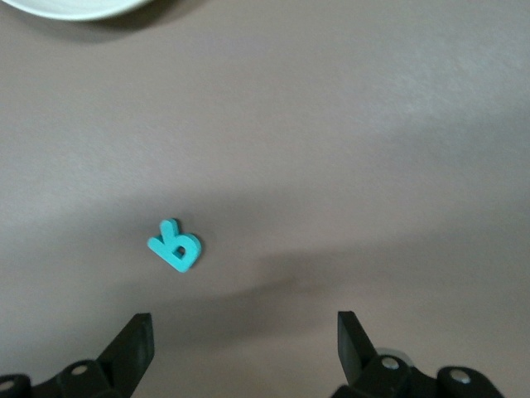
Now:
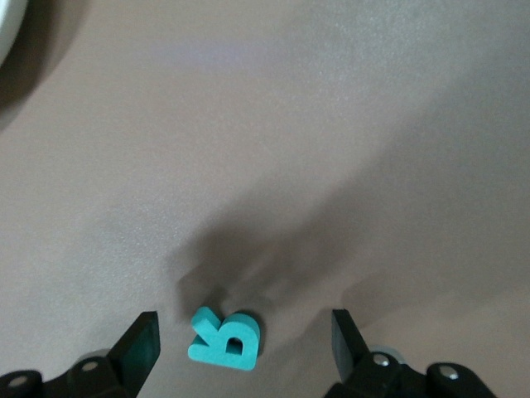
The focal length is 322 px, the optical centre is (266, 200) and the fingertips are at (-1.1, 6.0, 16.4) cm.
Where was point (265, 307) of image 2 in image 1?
[210, 239]
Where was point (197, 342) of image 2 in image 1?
[157, 238]
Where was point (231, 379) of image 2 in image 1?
[166, 272]
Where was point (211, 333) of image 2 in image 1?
[169, 237]
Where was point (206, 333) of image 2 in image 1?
[166, 235]
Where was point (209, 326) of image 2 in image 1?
[171, 232]
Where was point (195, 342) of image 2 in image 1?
[155, 237]
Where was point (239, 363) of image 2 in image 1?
[176, 264]
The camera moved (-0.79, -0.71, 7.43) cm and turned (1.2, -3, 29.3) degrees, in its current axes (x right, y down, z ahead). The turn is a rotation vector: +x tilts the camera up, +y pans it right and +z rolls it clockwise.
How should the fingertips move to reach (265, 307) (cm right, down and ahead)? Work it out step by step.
Same point in image 1: (210, 239)
Lens distortion: small
Without the rotation = (210, 239) rotated by (-1.2, 3, -29.3) degrees = (254, 264)
Parallax in y = 264 - 307 = -43 px
Pixels from centre = 264 - 200 = 64 px
Depth = (focal length * move down - pixels from centre * move ahead) / parallax = (322 * (-0.71) - 64 * 7.43) / (-43) = (-228.62 - 475.52) / (-43) = -704.14 / (-43) = 16.4 cm
Right of the camera = (x - centre x) * depth / focal length = (265 - 266) * 16.4 / 322 = -0.1 cm
Down from the camera = (y - centre y) * depth / focal length = (307 - 200) * 16.4 / 322 = 5.4 cm
Offset = (right, down, depth) - fingertips = (-0.1, 5.4, 16.4) - (-1.1, 6.0, 16.4) = (1.0, -0.6, 0.0) cm
Would closing now pinch that exact spot? yes
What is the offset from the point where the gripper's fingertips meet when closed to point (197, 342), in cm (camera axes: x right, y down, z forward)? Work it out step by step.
Same point in image 1: (157, 238)
Lens distortion: small
Without the rotation = (157, 238) rotated by (-1.2, 3, -29.3) degrees = (208, 288)
Parallax in y = 288 - 342 = -54 px
Pixels from centre = 288 - 200 = 88 px
Depth = (focal length * move down - pixels from centre * move ahead) / parallax = (322 * (-0.71) - 88 * 7.43) / (-54) = (-228.62 - 653.84) / (-54) = -882.46 / (-54) = 16.3 cm
Right of the camera = (x - centre x) * depth / focal length = (197 - 266) * 16.3 / 322 = -3.5 cm
Down from the camera = (y - centre y) * depth / focal length = (342 - 200) * 16.3 / 322 = 7.2 cm
Offset = (right, down, depth) - fingertips = (-3.5, 7.2, 16.3) - (-1.1, 6.0, 16.4) = (-2.4, 1.2, -0.1) cm
Would closing now pinch that exact spot? maybe
